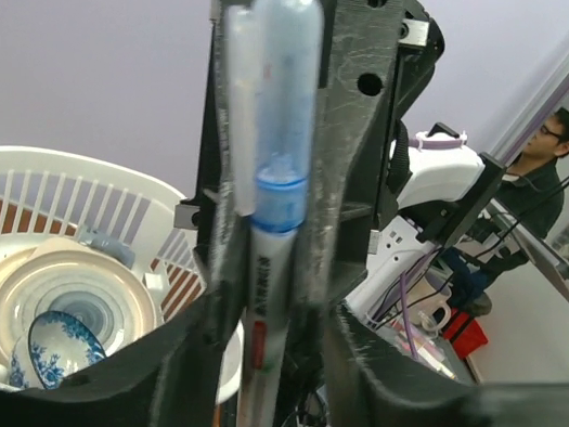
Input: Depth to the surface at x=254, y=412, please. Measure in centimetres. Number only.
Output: 12.6
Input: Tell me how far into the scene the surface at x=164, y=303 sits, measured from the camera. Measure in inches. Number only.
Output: 25.4
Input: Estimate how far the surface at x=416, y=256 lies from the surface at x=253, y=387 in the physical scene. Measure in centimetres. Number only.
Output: 43.6
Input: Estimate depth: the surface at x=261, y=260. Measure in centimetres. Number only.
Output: 9.2
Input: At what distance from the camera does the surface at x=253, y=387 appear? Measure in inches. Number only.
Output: 4.7
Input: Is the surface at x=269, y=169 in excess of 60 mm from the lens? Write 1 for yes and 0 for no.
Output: 1
